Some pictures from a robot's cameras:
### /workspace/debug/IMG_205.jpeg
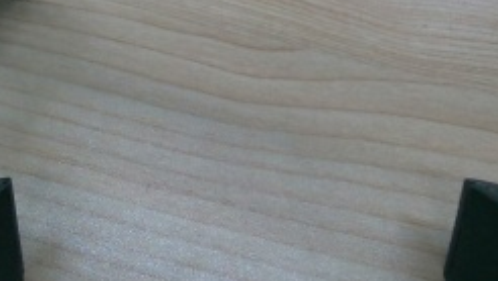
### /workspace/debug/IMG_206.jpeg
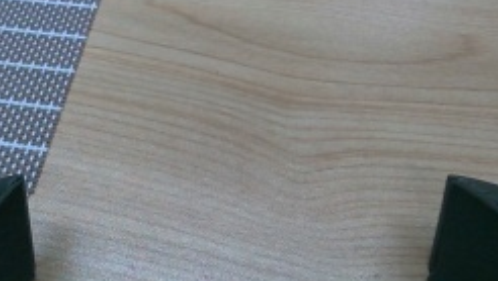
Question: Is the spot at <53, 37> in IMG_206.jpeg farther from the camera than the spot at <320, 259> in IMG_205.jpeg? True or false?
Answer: true

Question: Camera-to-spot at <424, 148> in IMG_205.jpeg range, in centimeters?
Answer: 11.9 cm

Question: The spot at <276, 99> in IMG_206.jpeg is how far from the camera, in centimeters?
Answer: 12.3 cm

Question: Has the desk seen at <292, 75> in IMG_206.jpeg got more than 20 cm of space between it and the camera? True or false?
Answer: false

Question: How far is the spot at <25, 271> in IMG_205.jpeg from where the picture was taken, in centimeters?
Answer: 9.2 cm

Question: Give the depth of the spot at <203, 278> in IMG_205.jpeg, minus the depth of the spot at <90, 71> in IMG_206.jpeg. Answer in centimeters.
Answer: -2.4 cm

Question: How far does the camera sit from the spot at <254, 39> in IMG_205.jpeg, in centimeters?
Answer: 13.2 cm

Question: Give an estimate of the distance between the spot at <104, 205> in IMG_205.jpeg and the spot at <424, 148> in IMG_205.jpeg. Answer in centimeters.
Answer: 8.2 cm

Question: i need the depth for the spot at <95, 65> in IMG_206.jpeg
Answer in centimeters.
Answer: 12.2 cm

